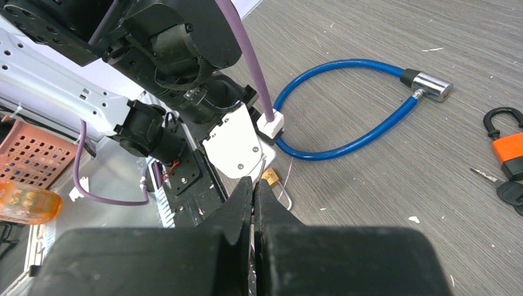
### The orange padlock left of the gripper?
Nope

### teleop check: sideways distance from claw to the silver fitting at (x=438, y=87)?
Right 222 mm

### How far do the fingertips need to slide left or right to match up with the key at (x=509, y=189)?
Right 249 mm

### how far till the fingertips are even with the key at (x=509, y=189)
54 mm

